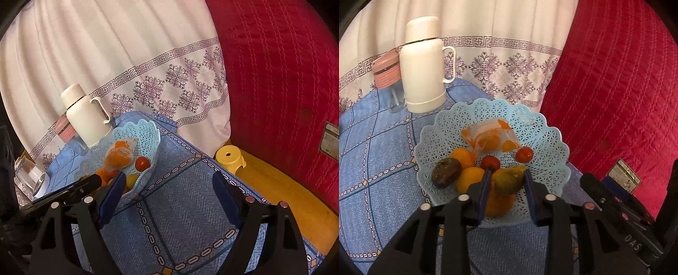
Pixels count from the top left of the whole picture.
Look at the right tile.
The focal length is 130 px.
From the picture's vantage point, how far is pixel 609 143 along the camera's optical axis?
66.0 cm

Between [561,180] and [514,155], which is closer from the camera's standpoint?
[561,180]

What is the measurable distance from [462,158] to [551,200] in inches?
4.99

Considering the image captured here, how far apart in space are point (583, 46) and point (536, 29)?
0.412 metres

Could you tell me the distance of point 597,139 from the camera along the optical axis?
723 millimetres

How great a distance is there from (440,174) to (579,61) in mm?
1006

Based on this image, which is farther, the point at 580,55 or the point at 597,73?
the point at 580,55

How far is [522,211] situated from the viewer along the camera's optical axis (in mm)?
123

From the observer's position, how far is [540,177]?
180 millimetres

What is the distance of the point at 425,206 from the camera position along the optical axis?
6.3 centimetres

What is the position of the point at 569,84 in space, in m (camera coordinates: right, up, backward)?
(0.450, 0.399, -0.807)

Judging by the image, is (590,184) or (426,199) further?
(426,199)

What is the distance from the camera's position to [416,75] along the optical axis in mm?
218

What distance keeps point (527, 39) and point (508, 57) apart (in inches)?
5.44

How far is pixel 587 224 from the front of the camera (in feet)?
0.161

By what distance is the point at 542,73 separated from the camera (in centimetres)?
75.3

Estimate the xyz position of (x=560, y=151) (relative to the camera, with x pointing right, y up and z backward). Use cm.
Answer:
(8.0, -1.8, -18.4)
